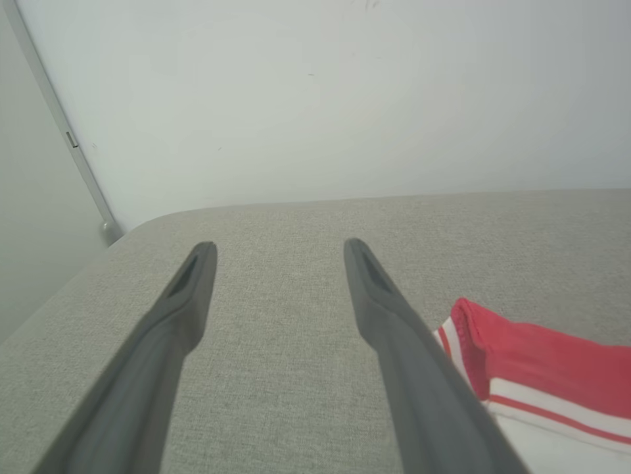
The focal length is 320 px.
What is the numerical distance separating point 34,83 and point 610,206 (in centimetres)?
100.7

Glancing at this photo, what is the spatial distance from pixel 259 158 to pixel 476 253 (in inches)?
18.92

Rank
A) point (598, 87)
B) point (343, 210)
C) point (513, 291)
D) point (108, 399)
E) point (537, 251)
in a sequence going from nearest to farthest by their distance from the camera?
point (108, 399) < point (513, 291) < point (537, 251) < point (343, 210) < point (598, 87)

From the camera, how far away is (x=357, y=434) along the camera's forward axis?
195mm

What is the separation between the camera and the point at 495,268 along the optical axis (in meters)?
0.301

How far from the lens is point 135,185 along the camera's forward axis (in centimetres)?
76.3

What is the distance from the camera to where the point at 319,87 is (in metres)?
0.579

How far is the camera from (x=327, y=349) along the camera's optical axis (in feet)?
0.805

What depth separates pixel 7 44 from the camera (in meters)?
0.551

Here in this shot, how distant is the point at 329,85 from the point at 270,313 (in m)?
0.455

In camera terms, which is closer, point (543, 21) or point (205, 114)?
point (543, 21)

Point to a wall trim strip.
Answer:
(67,139)

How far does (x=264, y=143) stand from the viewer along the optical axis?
65.3 cm

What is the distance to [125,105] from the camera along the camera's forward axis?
2.136ft

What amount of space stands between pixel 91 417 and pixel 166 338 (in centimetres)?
2.0

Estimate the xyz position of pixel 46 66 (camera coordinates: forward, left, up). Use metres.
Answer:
(0.627, 0.582, 0.370)

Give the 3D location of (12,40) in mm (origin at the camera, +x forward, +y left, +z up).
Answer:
(558, 601, 390)

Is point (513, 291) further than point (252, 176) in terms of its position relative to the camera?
No
